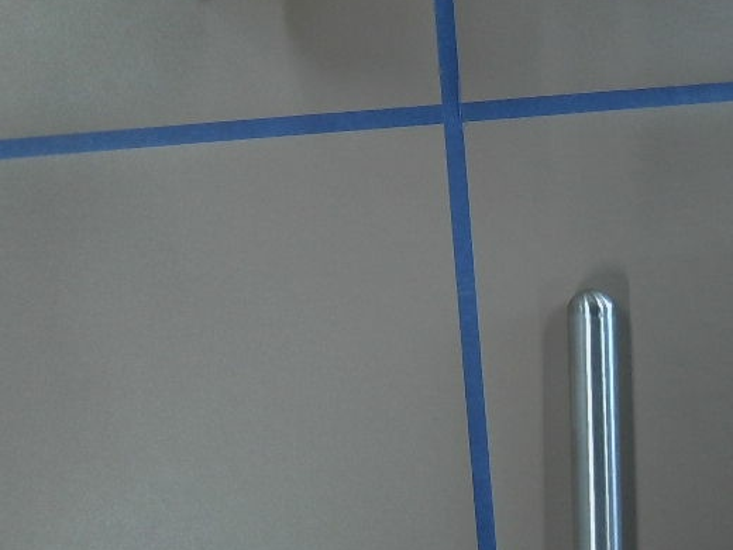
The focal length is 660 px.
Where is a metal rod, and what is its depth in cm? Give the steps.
Pixel: (594, 351)
Edge pixels: (575, 462), (618, 461)
Apparent span = √((618 - 575)² + (462 - 461)²) = 43 px
Real span ≈ 2.3 cm
Depth = focal length · real span / apparent span = 660 · 2.3 / 43 = 35.3 cm
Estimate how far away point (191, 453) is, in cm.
34.9
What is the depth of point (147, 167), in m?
0.34
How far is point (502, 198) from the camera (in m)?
0.34
